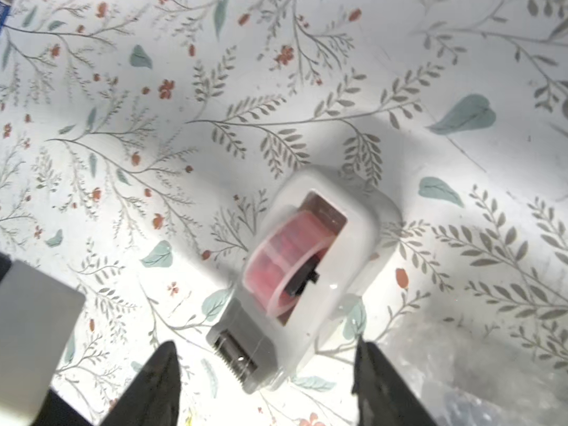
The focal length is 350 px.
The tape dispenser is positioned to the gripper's right.
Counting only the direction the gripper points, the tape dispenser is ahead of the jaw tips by 0.073 meters.
